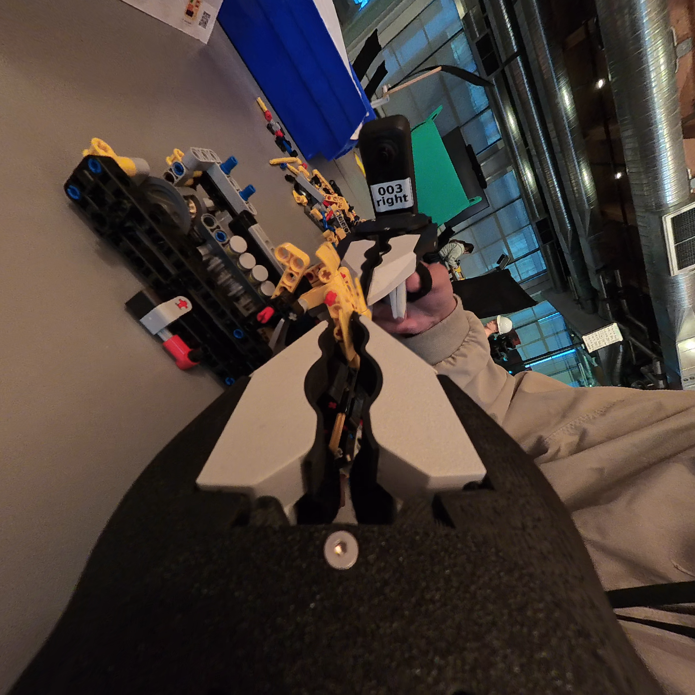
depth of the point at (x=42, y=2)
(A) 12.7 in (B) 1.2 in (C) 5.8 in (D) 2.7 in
(C)

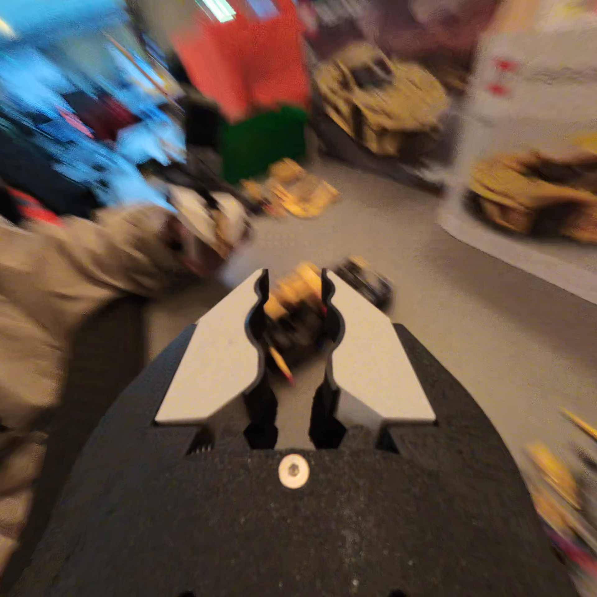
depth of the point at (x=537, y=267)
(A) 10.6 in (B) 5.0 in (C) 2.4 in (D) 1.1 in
(A)

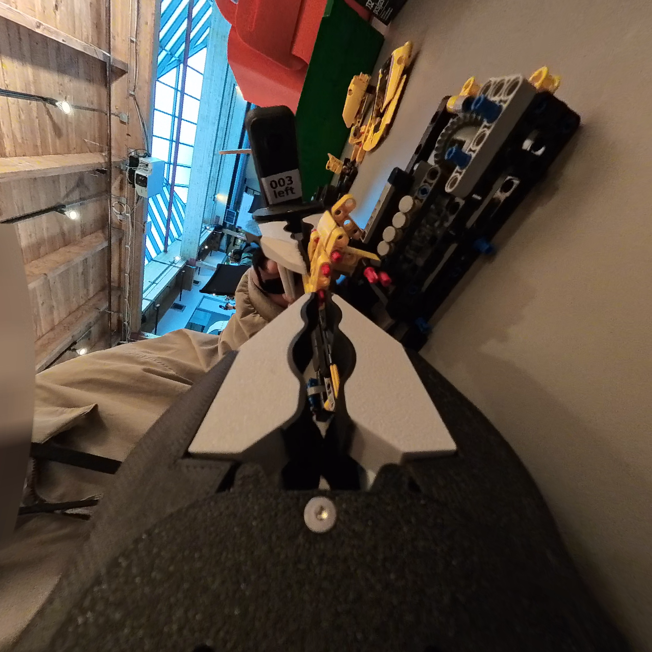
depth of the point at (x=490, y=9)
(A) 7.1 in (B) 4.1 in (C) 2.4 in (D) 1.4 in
(A)

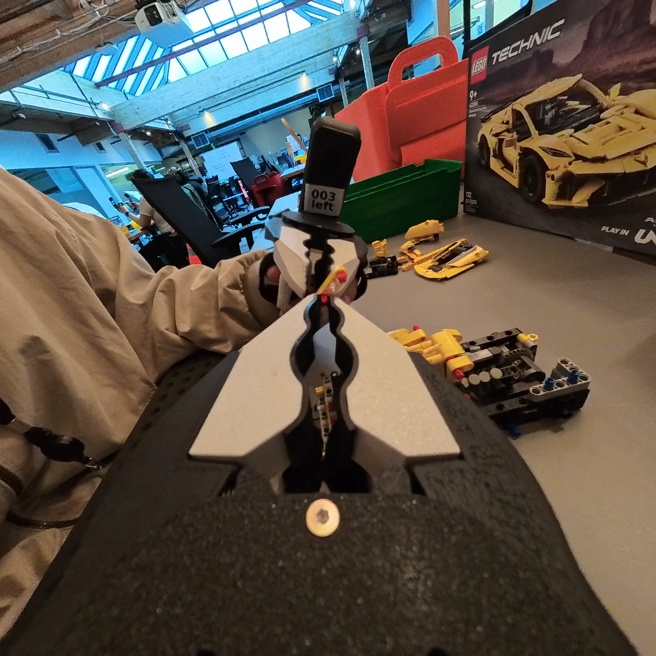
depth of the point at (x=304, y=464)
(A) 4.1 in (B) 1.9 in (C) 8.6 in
(C)

